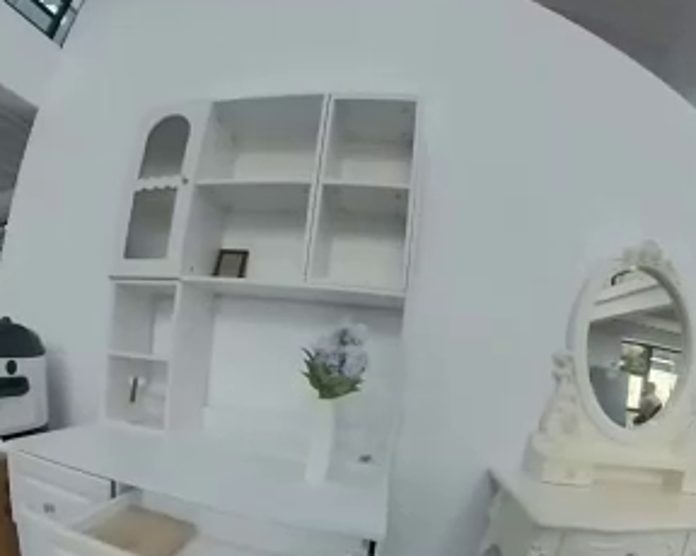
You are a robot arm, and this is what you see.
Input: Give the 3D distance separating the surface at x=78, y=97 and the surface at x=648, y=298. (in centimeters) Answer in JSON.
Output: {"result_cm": 283.2}
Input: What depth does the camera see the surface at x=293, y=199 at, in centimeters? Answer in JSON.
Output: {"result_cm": 128.4}
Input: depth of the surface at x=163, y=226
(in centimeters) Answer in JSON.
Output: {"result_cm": 117.6}
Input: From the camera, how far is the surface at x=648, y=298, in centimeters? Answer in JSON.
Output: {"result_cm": 118.0}
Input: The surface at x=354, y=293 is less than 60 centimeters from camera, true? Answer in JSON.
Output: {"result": false}
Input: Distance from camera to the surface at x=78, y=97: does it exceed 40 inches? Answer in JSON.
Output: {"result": true}
